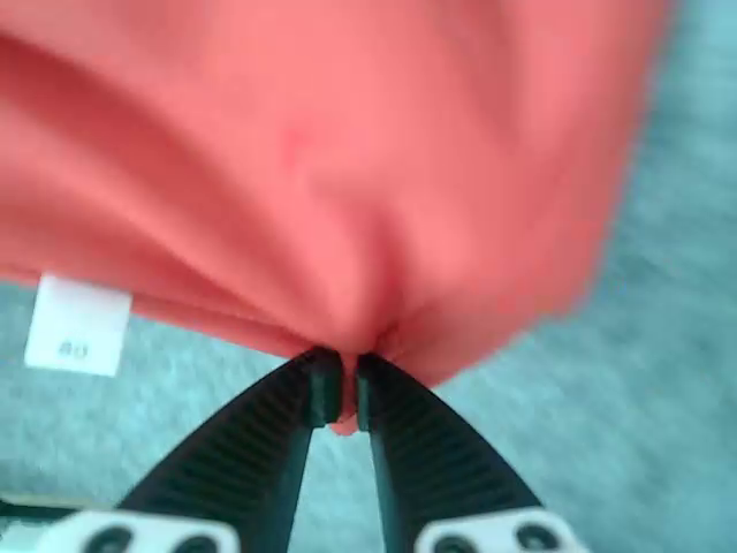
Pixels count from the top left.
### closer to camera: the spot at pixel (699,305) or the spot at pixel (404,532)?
Closer: the spot at pixel (404,532)

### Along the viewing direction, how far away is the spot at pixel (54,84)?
11.3 centimetres from the camera.

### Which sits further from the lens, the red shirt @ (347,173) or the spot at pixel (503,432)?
It would be the spot at pixel (503,432).

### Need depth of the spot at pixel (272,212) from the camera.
Around 12.5 centimetres.

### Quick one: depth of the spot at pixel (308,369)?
Roughly 12.3 centimetres from the viewpoint.

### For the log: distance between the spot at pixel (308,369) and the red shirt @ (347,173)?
I get 4.7 centimetres.

